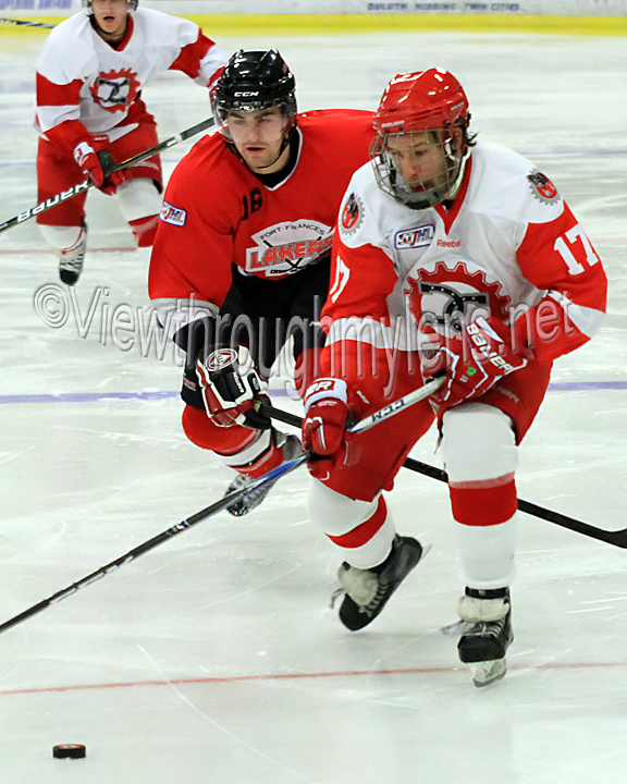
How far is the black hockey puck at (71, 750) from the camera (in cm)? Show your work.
Edges: (52, 751), (86, 751)
Physical size: about 8.3 cm
Size in the image = 86 - 52 = 34 px
Focal length: about 5750 px
Depth = focal length * physical size / size in the image = 5750 * 8.3 / 34 = 1403.7 cm
